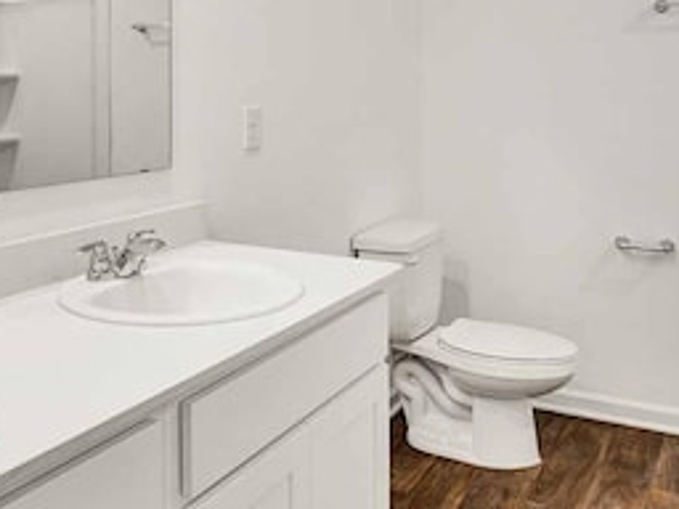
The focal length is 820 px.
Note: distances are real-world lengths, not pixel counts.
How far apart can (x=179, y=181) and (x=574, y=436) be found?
1.83 metres

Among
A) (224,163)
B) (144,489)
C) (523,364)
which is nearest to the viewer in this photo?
(144,489)

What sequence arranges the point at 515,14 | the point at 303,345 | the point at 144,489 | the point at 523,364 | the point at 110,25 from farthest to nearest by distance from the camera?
the point at 515,14 > the point at 523,364 > the point at 110,25 > the point at 303,345 > the point at 144,489

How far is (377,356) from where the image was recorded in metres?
1.75

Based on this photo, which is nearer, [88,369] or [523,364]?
[88,369]

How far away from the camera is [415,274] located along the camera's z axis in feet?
9.27

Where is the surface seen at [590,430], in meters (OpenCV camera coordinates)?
(0.91, 0.63, 3.12)

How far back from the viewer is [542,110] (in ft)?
10.3

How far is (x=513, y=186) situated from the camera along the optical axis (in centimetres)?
324

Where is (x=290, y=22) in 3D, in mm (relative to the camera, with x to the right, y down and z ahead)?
(-147, -687, 2370)

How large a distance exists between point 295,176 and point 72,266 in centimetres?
93

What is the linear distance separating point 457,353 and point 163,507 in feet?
5.63

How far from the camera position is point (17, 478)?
87cm

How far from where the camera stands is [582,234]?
10.3 feet

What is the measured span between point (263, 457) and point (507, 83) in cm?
223

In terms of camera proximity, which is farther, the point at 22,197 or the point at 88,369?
the point at 22,197

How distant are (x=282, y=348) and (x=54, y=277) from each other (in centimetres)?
52

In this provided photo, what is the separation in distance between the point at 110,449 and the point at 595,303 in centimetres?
249

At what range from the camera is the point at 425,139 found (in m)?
3.38

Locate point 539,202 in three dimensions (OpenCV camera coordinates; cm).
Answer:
(77, -21, 320)

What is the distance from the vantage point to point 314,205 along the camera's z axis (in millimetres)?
2532

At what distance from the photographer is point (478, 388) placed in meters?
2.70

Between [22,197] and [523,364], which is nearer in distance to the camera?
[22,197]
